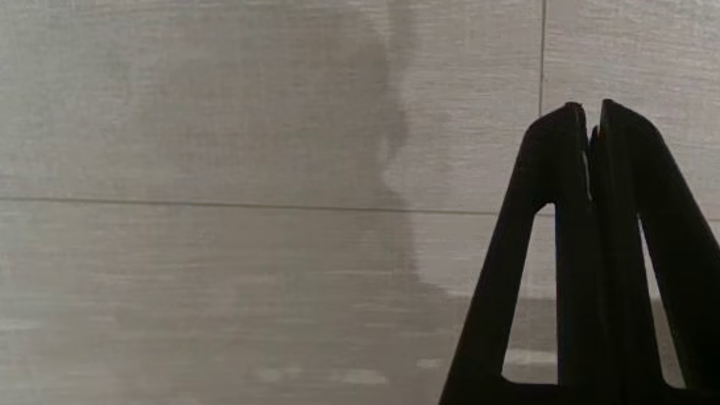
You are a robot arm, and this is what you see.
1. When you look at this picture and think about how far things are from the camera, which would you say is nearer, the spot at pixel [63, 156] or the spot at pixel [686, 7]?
Closer: the spot at pixel [686, 7]
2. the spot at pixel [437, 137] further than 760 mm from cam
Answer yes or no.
No
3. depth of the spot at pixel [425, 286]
About 497 mm from the camera.
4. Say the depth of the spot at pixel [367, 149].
464 mm or so.
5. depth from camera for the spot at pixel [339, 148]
Somewhere near 467 mm.
